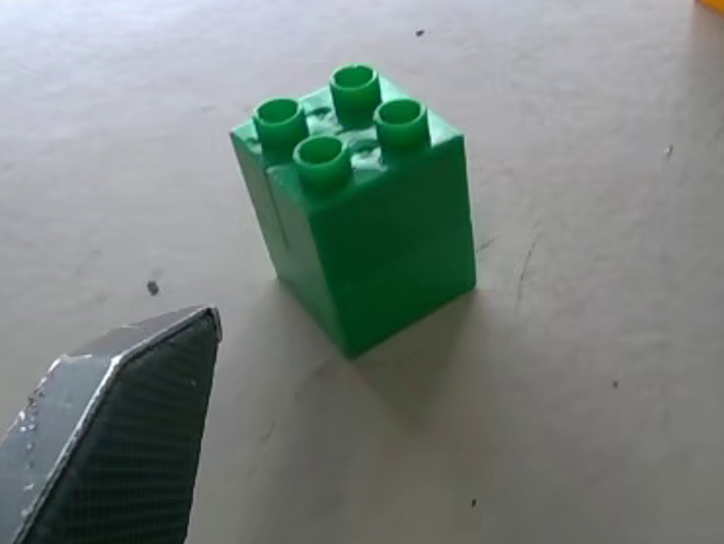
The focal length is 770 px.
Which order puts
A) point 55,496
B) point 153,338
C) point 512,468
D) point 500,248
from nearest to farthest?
1. point 55,496
2. point 153,338
3. point 512,468
4. point 500,248

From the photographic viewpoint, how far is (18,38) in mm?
263

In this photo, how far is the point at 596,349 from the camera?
0.138 metres

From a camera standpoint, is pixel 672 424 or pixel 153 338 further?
pixel 672 424

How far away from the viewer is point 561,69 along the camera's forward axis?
0.685 feet

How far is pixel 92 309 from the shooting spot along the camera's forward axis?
15.7 cm

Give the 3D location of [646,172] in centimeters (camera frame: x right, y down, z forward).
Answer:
(6.5, -2.3, 17.2)

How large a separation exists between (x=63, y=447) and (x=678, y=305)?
0.114 metres

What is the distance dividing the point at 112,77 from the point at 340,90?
117 mm

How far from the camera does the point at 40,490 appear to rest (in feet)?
0.207

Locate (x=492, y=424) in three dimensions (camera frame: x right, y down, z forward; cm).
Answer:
(2.2, 2.6, 13.0)

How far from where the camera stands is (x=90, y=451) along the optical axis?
6.8cm

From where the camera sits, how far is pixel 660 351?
5.31 inches

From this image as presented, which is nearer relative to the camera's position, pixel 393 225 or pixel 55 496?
pixel 55 496

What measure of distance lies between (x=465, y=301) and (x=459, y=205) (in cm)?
2.2

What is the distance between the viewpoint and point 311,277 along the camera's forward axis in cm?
14.2

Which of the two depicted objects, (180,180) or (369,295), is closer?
(369,295)

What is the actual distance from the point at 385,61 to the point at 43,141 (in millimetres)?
94

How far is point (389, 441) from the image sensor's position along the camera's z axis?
5.17 inches

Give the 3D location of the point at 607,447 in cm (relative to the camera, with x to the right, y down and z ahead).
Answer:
(4.0, 2.9, 12.3)

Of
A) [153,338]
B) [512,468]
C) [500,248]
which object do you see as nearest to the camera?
[153,338]

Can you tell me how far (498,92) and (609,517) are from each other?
0.406ft
